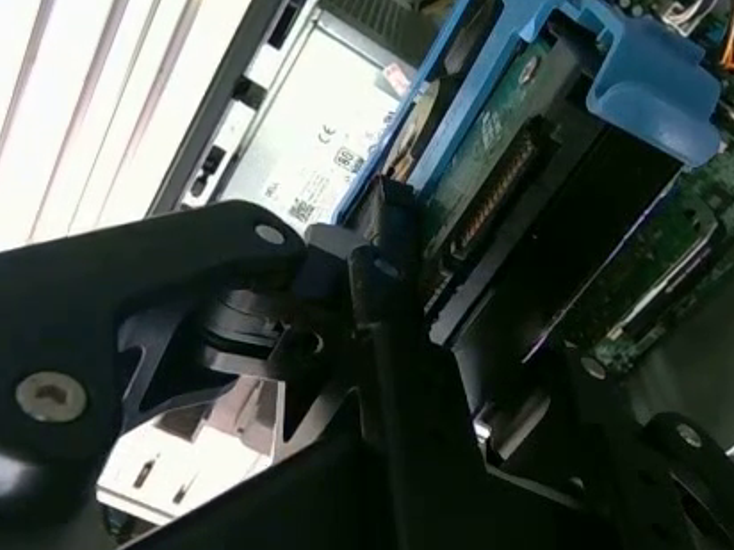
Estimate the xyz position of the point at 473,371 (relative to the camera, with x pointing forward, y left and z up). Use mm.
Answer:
(127, -19, -17)

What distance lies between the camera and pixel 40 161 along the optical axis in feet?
1.697

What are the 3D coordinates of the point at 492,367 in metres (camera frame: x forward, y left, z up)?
(0.127, -0.023, -0.017)

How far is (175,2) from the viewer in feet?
1.488

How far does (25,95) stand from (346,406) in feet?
1.571

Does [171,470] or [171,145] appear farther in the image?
[171,470]

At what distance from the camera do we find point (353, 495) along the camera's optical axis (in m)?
0.077

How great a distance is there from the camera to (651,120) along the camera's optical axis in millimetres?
104

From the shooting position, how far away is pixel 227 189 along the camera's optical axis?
0.337m

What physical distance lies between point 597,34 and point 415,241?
1.95 inches

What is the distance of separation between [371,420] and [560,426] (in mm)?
40

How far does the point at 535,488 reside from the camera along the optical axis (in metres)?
0.089

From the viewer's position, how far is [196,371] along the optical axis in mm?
105

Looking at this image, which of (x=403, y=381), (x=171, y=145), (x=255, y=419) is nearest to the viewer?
(x=403, y=381)

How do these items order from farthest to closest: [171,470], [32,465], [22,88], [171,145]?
1. [171,470]
2. [22,88]
3. [171,145]
4. [32,465]

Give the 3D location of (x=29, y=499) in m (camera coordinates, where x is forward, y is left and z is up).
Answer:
(0.065, 0.031, -0.021)

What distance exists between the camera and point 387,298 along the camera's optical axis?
109 millimetres

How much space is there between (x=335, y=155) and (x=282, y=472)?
25.9 centimetres

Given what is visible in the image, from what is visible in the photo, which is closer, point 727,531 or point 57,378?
point 57,378

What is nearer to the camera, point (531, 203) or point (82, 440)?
point (82, 440)

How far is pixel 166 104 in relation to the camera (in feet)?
1.005

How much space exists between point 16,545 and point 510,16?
124 mm

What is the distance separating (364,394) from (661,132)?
0.059 metres
